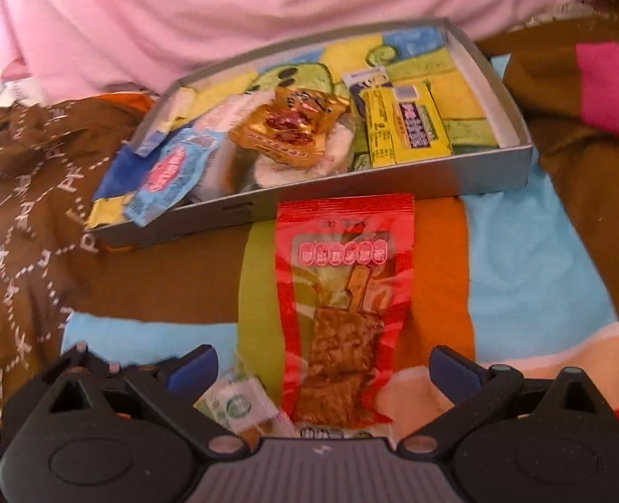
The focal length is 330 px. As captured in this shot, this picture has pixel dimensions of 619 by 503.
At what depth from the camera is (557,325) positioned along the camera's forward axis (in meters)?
0.127

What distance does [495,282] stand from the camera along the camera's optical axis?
0.150 meters

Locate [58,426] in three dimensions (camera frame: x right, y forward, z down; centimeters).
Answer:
(-5.4, 4.8, 3.6)

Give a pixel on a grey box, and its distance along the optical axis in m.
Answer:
[365, 183], 0.177 m

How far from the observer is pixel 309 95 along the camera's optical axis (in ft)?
0.767

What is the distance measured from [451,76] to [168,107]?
0.324 m

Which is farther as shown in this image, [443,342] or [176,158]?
[176,158]

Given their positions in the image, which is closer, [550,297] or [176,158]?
[550,297]

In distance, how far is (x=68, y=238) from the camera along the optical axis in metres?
0.274

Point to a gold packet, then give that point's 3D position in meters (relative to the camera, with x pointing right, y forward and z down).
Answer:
(289,129), at (-0.014, 0.217, -0.084)

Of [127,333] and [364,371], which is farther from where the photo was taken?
[127,333]

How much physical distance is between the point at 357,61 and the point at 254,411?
0.333m

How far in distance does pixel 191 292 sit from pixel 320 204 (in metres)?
0.109

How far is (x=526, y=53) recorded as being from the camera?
16.4 centimetres

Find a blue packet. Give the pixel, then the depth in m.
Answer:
(170, 171), 0.227 m

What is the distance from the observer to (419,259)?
0.170 metres

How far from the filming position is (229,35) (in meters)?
0.338

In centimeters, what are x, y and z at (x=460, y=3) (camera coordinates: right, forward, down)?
(15.8, 25.8, -27.3)

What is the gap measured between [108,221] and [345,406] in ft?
0.799

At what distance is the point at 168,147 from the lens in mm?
246
